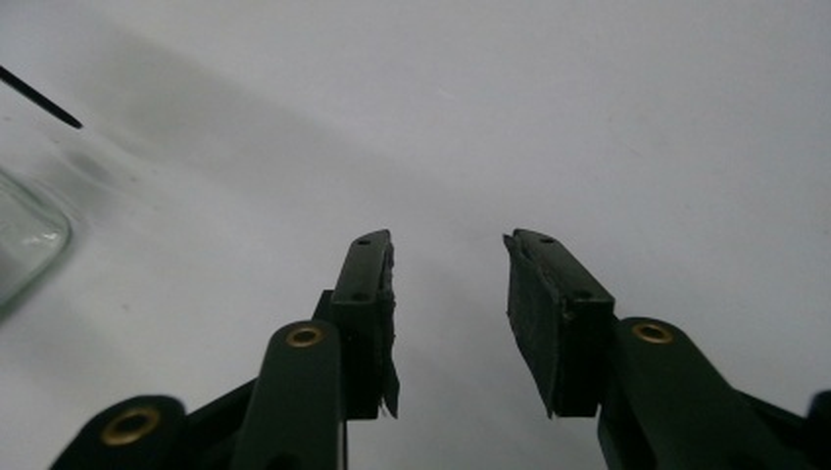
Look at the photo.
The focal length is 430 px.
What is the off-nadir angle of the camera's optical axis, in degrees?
28 degrees.
